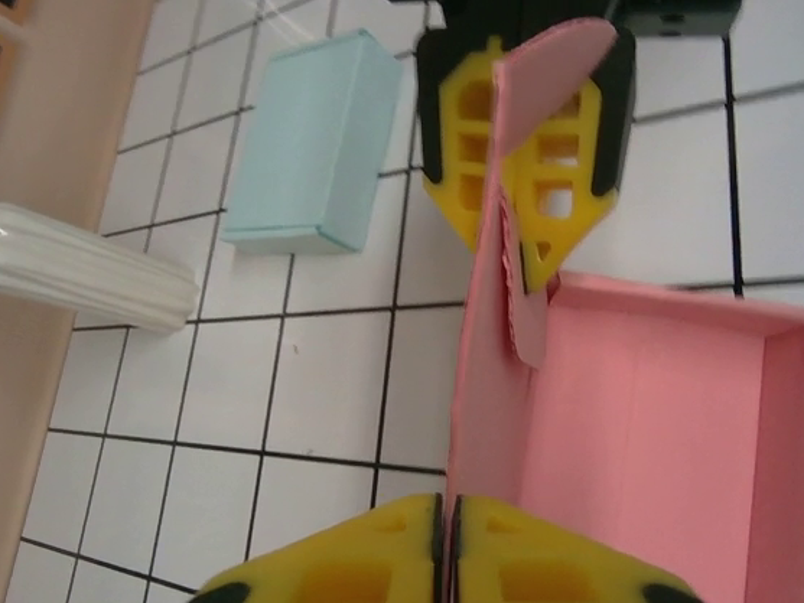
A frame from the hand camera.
In the image, going from the light blue box at pixel <305, 182> to the pink paper box at pixel <645, 416>, is the direction up or down?
A. up B. down
B
Look at the pink paper box at pixel <645, 416>. Is the light blue box at pixel <305, 182> farther from the camera than that, or closer?
A. farther B. closer
A
I need the pink paper box at pixel <645, 416> at the light blue box at pixel <305, 182>. Do I move it left or right in the picture?
A. right B. left
B
